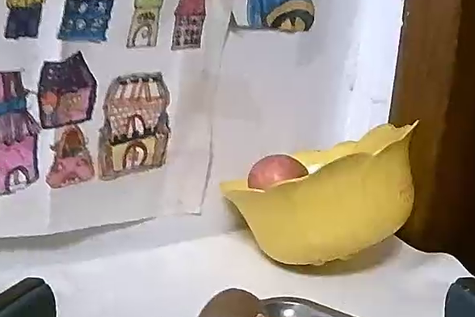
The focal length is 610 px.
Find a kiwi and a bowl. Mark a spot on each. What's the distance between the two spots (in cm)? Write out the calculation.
Kiwi: pixel (232, 312), depth: about 43.2 cm
Bowl: pixel (353, 199), depth: about 55.0 cm
Difference in the image plane: about 13.0 cm
Depth difference = 55.0 - 43.2 = 11.8 cm
Distance = sqrt(difference in the image plane^2 + depth difference^2) = sqrt(13.0^2 + 11.8^2) = 17.6 cm
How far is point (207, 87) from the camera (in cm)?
64.6
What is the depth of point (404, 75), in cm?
72.9
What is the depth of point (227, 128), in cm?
67.6
